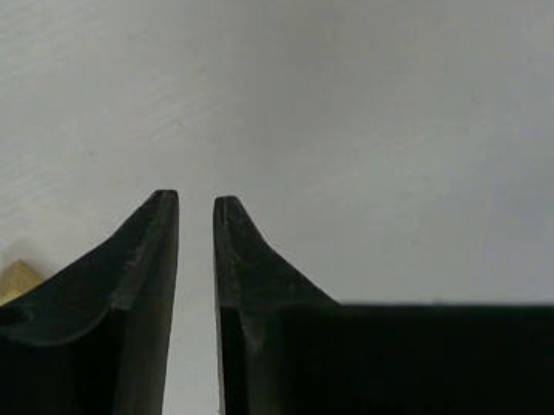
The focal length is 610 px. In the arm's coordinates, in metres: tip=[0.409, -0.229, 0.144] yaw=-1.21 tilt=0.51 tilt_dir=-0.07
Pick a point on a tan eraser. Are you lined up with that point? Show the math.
Tan eraser: at (17, 276)
Going straight down, the gripper lands at: (139, 66)
Offset right in the image ~ -0.061 m
Offset up in the image ~ -0.097 m
Image right, in the arm's axes = (cos(yaw), sin(yaw)) = (cos(-1.21), sin(-1.21)) = (0.353, -0.936)
Image up, in the arm's axes = (-sin(yaw), cos(yaw)) = (0.936, 0.353)
Move = offset right * image right + offset up * image up = -0.061 * (0.353, -0.936) + (-0.097) * (0.936, 0.353) = (-0.112, 0.023) m
Target = tip + move = (0.409, -0.229) + (-0.112, 0.023) = (0.297, -0.206) m
Length of the move = sqrt((-0.112)**2 + 0.023**2) = 0.114 m
Lined up (within 0.02 m)? 0.114 >= 0.02, so no
